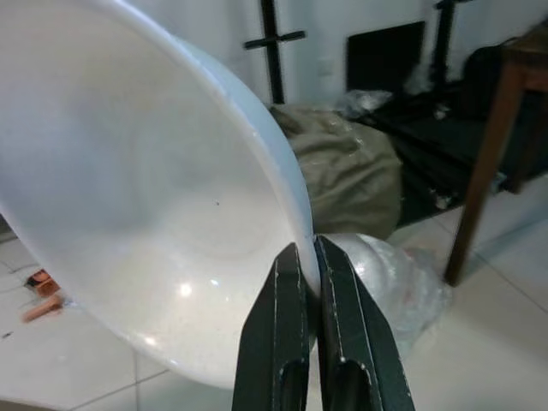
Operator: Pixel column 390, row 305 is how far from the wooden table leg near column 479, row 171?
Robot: About 0.377 meters apart.
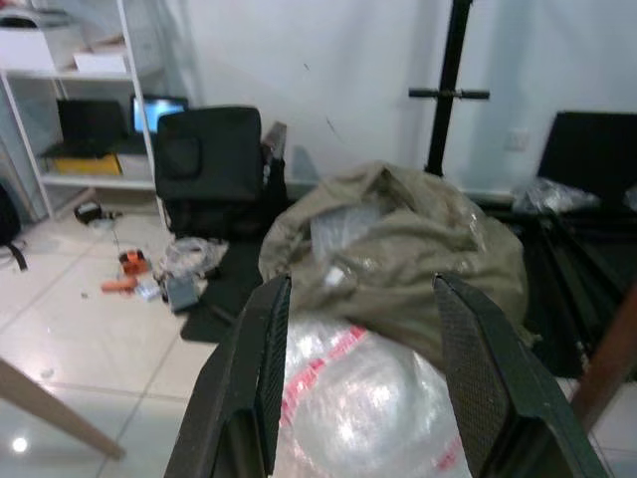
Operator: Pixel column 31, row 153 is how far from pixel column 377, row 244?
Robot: About 1.343 meters apart.
